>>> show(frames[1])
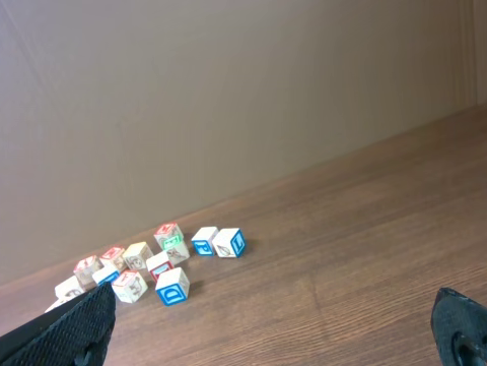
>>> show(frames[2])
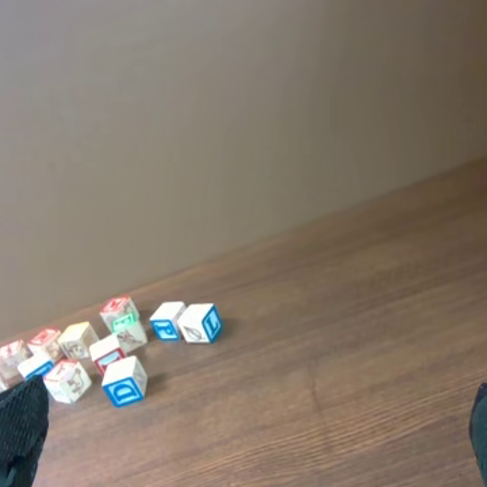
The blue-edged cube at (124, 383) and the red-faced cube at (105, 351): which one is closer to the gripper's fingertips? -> the blue-edged cube
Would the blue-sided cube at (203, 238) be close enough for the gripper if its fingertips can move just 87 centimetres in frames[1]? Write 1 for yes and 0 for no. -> 1
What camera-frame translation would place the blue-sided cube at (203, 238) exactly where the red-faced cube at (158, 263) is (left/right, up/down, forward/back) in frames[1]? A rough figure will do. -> 6 centimetres left / 3 centimetres down / 3 centimetres back
